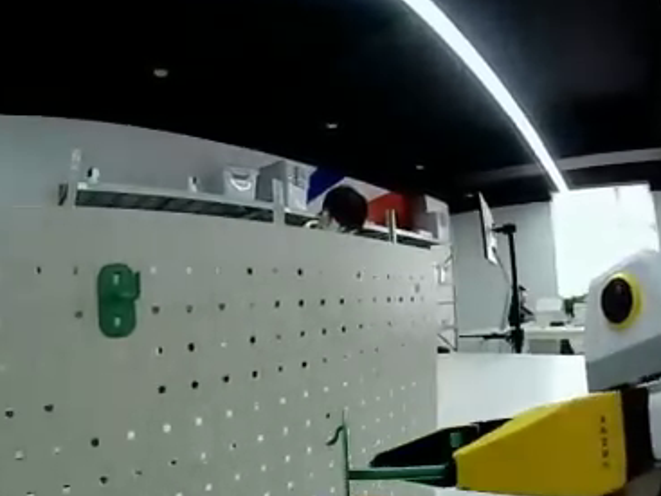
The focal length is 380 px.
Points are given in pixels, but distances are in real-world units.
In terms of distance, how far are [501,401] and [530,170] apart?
452.5cm

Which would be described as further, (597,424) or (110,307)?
(110,307)

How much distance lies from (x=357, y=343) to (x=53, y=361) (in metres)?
0.273

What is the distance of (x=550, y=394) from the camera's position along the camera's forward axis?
0.974 meters

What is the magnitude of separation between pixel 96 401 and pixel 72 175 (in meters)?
2.124

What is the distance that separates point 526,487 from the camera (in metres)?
0.083

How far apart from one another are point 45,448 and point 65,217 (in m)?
0.136

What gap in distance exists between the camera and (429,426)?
0.454m

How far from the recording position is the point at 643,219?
4.007m

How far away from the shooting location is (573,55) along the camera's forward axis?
2447 mm

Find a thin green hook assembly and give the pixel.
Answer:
(343, 459)

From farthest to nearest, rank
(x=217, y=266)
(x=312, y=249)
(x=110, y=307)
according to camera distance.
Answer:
(x=312, y=249) > (x=217, y=266) > (x=110, y=307)

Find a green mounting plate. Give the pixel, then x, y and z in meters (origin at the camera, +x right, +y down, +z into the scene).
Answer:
(119, 300), at (-0.129, 0.027, 0.207)

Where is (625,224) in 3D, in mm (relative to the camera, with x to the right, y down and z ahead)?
(4080, -564, 4162)

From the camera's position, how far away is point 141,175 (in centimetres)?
262.8

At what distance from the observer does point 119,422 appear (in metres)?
0.190

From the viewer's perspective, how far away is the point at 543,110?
3.407 m

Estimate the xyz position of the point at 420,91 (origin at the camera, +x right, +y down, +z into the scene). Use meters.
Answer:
(0.793, -1.452, 3.202)

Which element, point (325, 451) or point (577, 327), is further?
point (577, 327)
